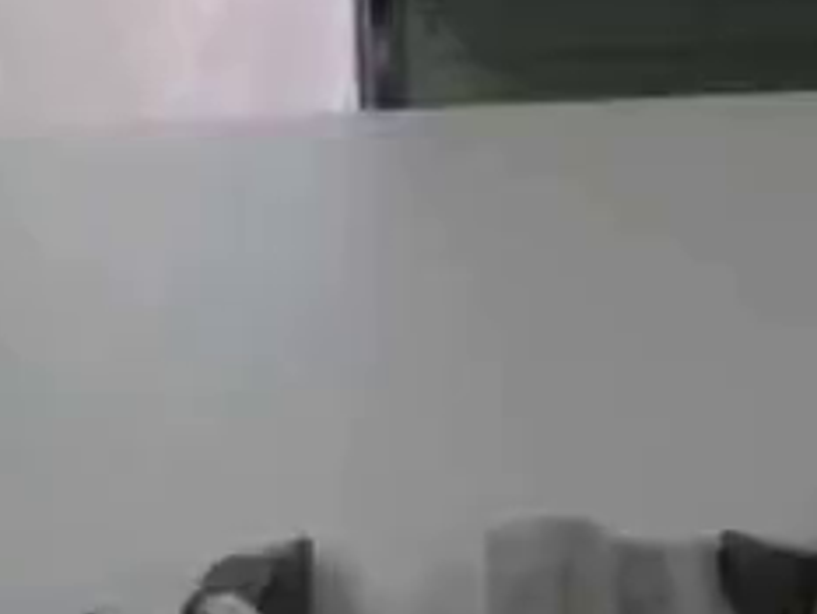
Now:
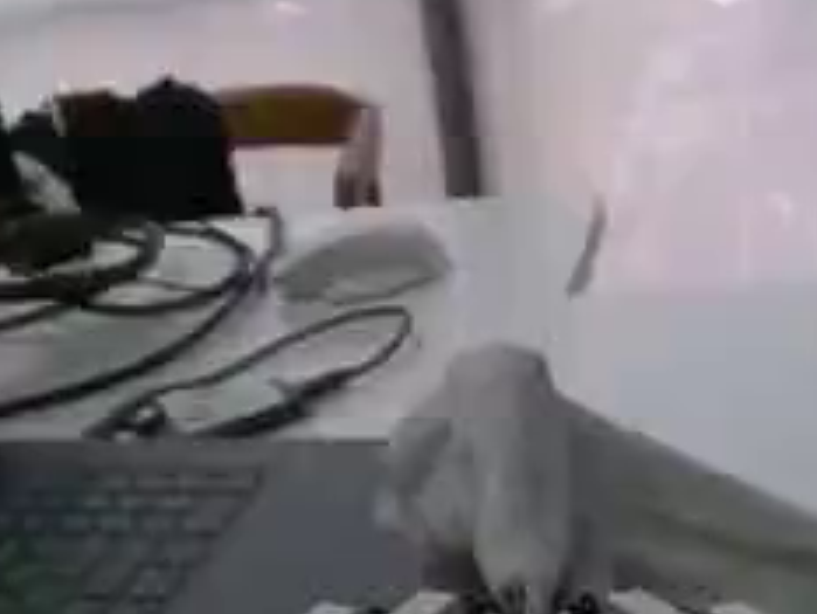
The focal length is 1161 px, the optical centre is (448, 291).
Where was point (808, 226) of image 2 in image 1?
[237, 48]
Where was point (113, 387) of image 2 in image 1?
out of view
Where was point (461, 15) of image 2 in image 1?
out of view
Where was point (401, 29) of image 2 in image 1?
out of view
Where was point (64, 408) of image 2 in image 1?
out of view
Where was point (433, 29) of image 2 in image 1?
out of view
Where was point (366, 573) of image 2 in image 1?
out of view
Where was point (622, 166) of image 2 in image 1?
out of view
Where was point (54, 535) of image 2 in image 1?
out of view
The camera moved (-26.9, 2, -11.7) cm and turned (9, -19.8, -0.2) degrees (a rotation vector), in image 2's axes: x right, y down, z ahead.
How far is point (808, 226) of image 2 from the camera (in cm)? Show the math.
Match in image 1: (237, 48)
Lens distortion: small
With the camera's turn undone = (237, 48) rotated by (-9, 19.8, 0.2) degrees = (644, 236)
Shift in x = 644 − 808 = -164 px
Pixels from centre = 644 − 448 = 196 px
Depth = (focal length × move right − pixels from centre × move ahead) ÷ shift = (1161 × (-26.9) − 196 × (-11.7)) ÷ (-164) = (-31230.9 − (-2293.2)) ÷ (-164) = -28937.7 ÷ (-164) = 176.4 cm
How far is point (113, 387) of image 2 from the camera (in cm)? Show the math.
Match in image 1: out of view, so can't triangulate
Depth ≈ 60.0 cm
